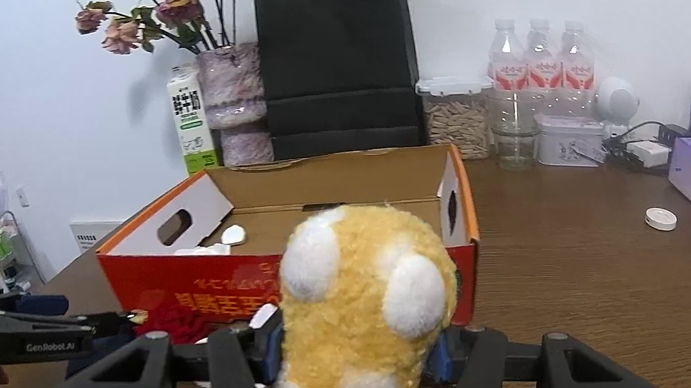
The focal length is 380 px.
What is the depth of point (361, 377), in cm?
9.2
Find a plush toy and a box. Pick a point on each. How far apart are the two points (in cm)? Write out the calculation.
Plush toy: pixel (366, 277), depth ~ 9.4 cm
Box: pixel (267, 199), depth ~ 50.2 cm
Gap across the image ~ 13.1 cm
Depth gap = 50.2 - 9.4 = 40.8 cm
Total distance = sqrt(gap across the image**2 + depth gap**2) = sqrt(13.1**2 + 40.8**2) = 42.9 cm
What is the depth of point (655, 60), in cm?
50.2
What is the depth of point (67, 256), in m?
1.24
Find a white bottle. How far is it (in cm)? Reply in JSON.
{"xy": [506, 67], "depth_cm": 55.3}
